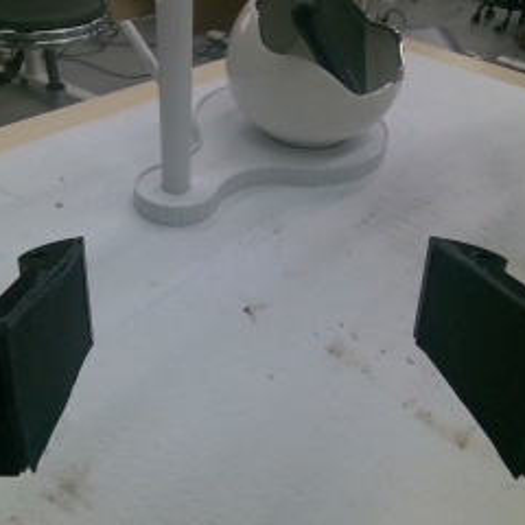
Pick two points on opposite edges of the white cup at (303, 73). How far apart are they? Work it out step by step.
Real span: about 13.3 cm
Opposite edges: (228, 73), (403, 73)
Span in pixels = 403 - 228 = 175 px
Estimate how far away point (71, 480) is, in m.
0.20
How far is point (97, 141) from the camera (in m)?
0.40
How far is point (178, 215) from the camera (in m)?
0.32
